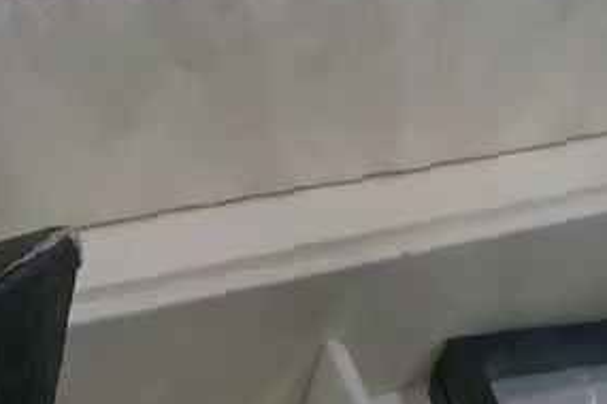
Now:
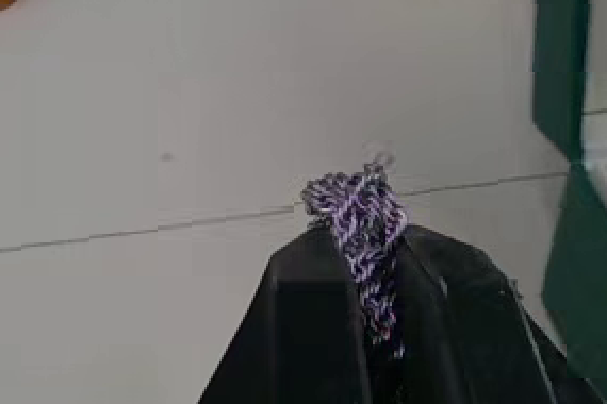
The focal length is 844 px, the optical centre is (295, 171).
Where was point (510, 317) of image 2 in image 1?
on the gripper
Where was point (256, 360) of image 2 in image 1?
on the gripper
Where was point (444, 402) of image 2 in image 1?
on the gripper
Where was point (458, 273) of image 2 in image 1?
on the gripper
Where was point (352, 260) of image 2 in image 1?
on the gripper
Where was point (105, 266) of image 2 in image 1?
out of view
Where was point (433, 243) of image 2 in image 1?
on the gripper
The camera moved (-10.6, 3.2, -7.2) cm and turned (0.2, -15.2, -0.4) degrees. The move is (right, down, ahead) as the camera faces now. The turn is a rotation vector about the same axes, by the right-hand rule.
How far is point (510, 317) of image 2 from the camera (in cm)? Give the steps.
In image 1: it moves with the camera, so can't triangulate
Depth by eye ≈ 7.4 cm
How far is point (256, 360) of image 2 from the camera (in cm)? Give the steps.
In image 1: it moves with the camera, so can't triangulate
Depth by eye ≈ 7.2 cm
